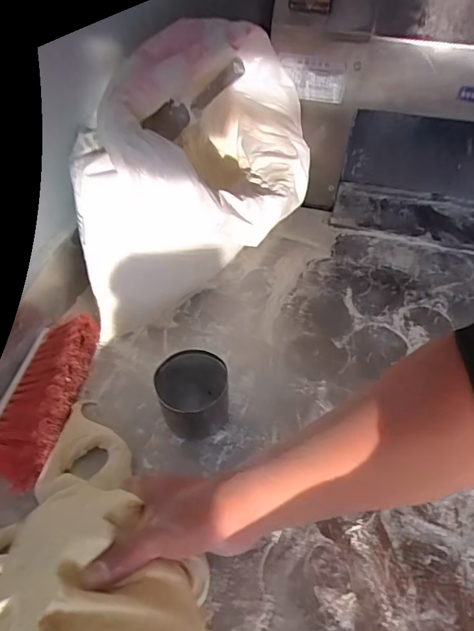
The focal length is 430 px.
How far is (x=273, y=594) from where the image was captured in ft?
1.31

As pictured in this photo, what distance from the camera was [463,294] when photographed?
2.145ft

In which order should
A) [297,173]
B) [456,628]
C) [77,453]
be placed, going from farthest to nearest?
[297,173], [77,453], [456,628]

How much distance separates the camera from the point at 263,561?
41.8 centimetres

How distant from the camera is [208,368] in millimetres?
512

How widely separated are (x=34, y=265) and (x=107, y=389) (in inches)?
7.59

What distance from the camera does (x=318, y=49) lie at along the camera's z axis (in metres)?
0.65

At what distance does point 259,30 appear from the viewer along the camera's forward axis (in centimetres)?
58.2

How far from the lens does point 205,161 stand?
651 millimetres

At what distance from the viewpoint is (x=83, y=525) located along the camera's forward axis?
0.35 m

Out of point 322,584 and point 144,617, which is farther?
point 322,584

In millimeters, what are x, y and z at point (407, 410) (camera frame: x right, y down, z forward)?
(118, 66, 300)

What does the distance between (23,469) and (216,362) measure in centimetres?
23.2

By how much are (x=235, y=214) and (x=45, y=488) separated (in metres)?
0.36

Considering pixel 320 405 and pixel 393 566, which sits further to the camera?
pixel 320 405

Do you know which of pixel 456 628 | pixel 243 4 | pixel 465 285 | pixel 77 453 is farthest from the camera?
pixel 243 4

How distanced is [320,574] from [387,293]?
15.54 inches

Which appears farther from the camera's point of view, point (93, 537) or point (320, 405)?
point (320, 405)

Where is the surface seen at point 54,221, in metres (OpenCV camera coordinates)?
(-0.251, -0.129, 0.594)

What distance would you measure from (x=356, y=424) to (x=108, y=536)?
0.21 meters

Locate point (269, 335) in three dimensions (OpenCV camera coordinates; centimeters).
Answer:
(4.6, 2.8, 59.9)

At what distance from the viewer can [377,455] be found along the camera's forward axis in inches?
12.00

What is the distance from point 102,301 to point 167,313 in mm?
91
